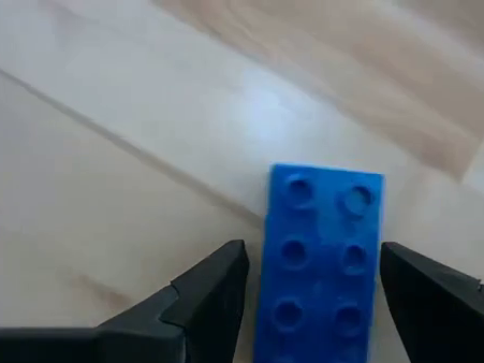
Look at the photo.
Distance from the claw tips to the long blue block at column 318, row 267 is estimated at 11 millimeters.
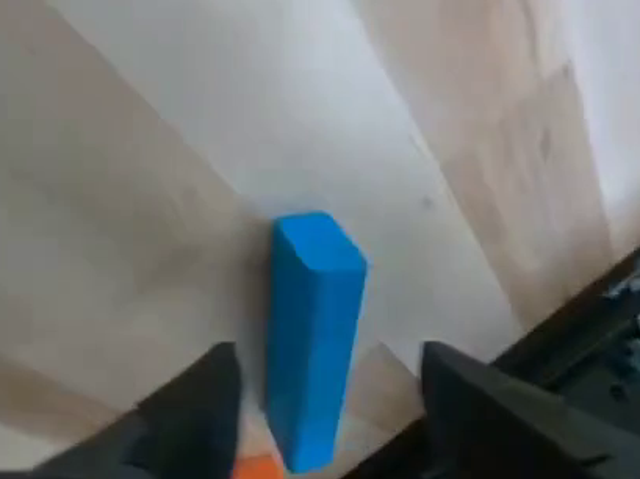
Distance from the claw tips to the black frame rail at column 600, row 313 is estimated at 136 millimeters.
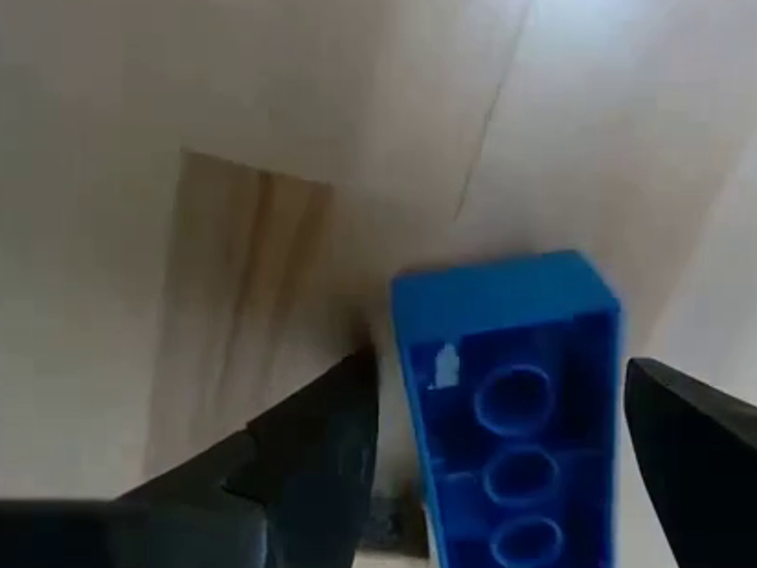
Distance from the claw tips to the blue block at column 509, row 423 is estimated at 19 millimeters.
